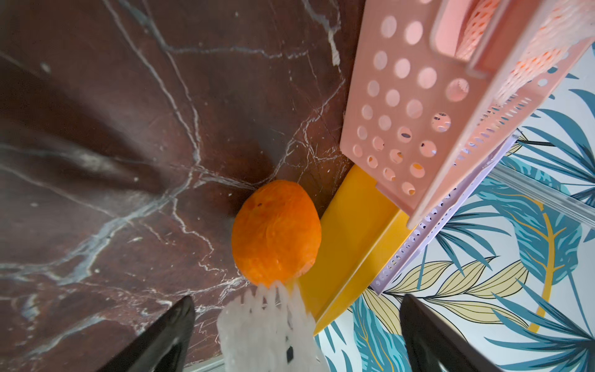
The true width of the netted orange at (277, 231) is 6 cm.
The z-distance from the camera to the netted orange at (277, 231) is 11 cm.
